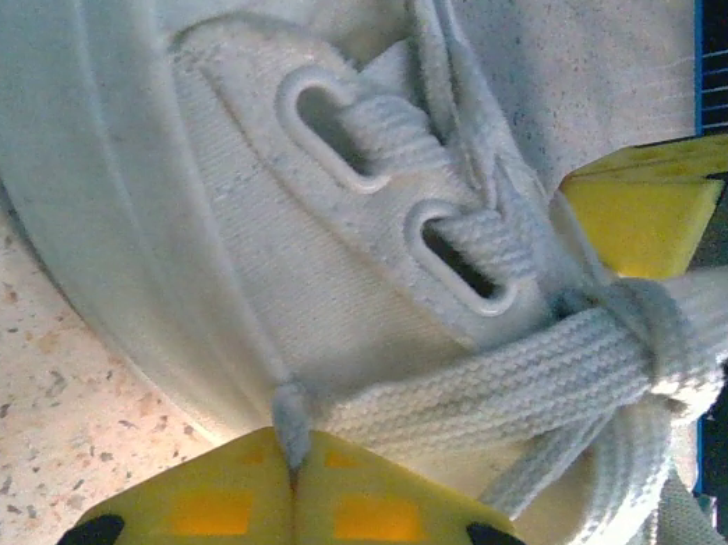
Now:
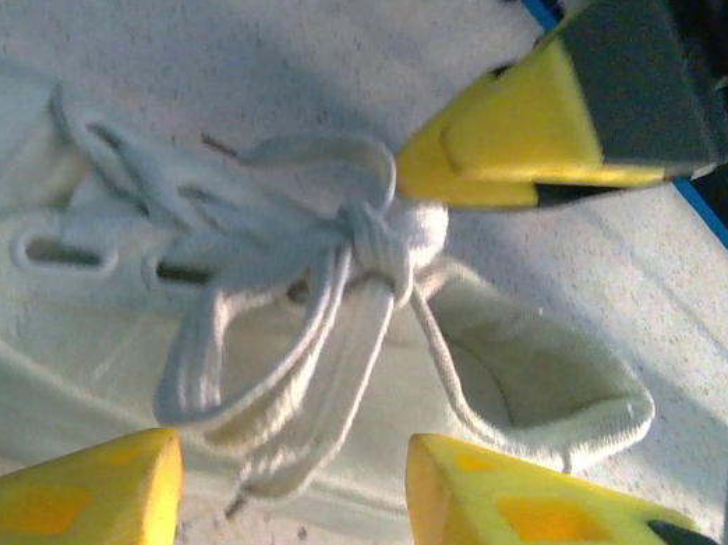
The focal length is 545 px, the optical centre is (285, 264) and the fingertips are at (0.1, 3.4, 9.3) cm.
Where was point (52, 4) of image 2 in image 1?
out of view
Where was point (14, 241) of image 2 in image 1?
[293, 76]
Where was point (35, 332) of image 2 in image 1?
[246, 208]
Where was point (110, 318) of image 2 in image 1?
[338, 247]
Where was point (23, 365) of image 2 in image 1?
[211, 242]
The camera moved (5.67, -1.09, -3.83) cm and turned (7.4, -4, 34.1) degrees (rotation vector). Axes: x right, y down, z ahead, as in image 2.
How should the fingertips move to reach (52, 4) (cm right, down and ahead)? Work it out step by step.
In image 1: out of view, so can't triangulate
Depth by eye: about 22.9 cm
Right of the camera = (x - centre x) * depth / focal length = (52 - 285) * 22.9 / 545 = -9.8 cm
Down from the camera = (y - centre y) * depth / focal length = (4 - 264) * 22.9 / 545 = -10.9 cm
From the fingertips = (right, down, depth) - fingertips = (-9.8, -10.9, 22.9) - (0.1, 3.4, 9.3) = (-9.9, -14.3, 13.6) cm
Between the fingers? no
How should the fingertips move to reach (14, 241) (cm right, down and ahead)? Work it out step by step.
In image 1: (293, 76)
Lens distortion: small
Without the rotation = (293, 76) rotated by (-7.4, 4, -34.1) degrees = (245, 164)
Parallax in x = 245 - 14 = 231 px
Pixels from centre = 245 - 285 = -40 px
Depth = (focal length * move right - pixels from centre * move ahead) / parallax = (545 * 5.67 - (-40) * (-3.83)) / 231 = (3090.15 - 153.2) / 231 = 2936.95 / 231 = 12.7 cm
Right of the camera = (x - centre x) * depth / focal length = (14 - 285) * 12.7 / 545 = -6.3 cm
Down from the camera = (y - centre y) * depth / focal length = (241 - 264) * 12.7 / 545 = -0.5 cm
From the fingertips = (right, down, depth) - fingertips = (-6.3, -0.5, 12.7) - (0.1, 3.4, 9.3) = (-6.4, -3.9, 3.4) cm
Between the fingers? no
